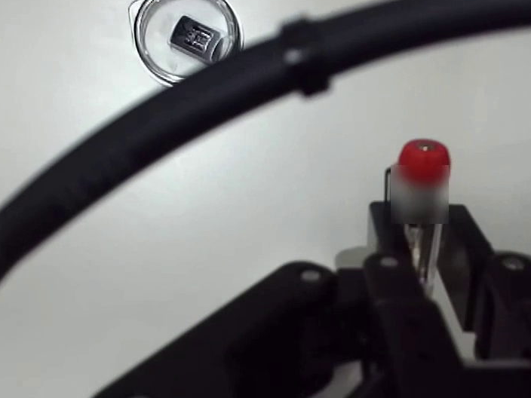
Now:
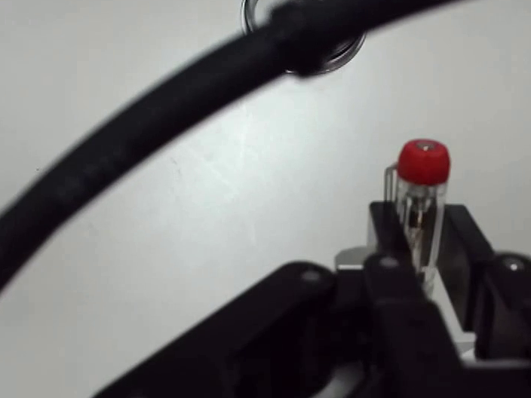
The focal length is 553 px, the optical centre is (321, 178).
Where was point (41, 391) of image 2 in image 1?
hidden
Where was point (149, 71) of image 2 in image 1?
[81, 127]
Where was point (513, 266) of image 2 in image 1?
on the gripper
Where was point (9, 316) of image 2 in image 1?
[60, 346]
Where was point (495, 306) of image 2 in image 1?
on the gripper
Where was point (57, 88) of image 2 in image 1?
[15, 167]
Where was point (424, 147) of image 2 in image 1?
moved
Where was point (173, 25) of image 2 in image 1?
[84, 81]
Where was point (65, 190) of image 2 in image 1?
on the gripper
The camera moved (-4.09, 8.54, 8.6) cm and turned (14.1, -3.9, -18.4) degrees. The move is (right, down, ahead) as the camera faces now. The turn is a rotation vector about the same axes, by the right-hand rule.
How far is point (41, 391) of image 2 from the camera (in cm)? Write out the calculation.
In image 1: hidden, so can't triangulate
Estimated depth ≈ 30.9 cm
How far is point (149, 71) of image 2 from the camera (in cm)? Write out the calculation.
In image 1: (81, 127)
Lens distortion: small
Corrected for the turn = (81, 127) rotated by (-14.1, 3.9, 18.4) degrees = (132, 196)
Shift in y = 196 - 71 = 125 px
Pixels from centre = 196 - 178 = 18 px
Depth = (focal length · move down - pixels from centre · move ahead) / shift = (553 · 8.54 - 18 · 8.6) / 125 = (4722.62 - 154.8) / 125 = 4567.82 / 125 = 36.5 cm
